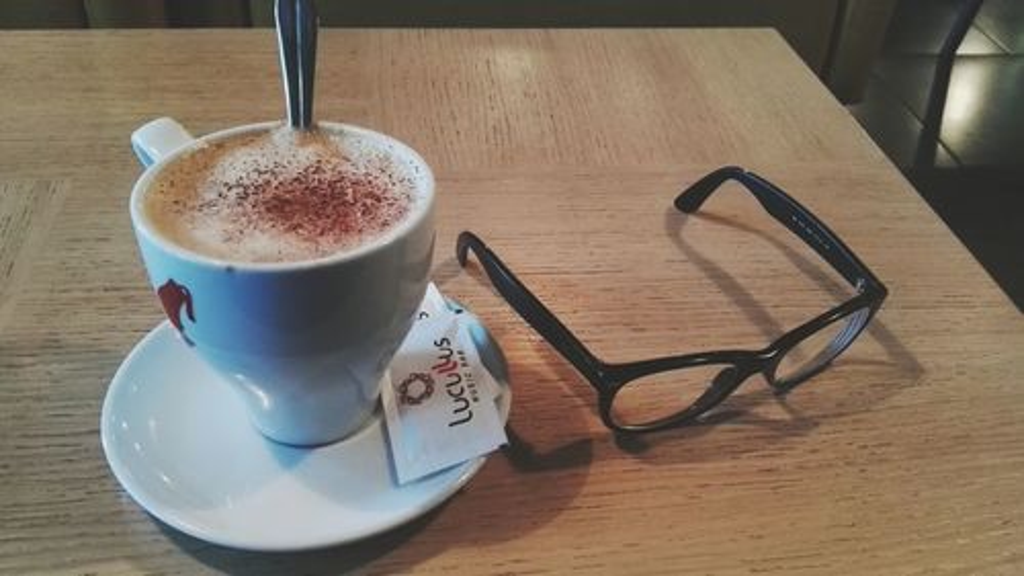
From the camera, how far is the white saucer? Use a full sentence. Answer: From the lens, the white saucer is about 20.1 inches away.
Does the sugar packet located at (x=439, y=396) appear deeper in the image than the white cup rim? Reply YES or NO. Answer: YES
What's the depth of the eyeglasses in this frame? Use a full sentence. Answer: The camera sees the eyeglasses at a depth of 22.2 inches.
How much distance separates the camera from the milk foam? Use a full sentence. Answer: The camera is separated from the milk foam by 19.5 inches.
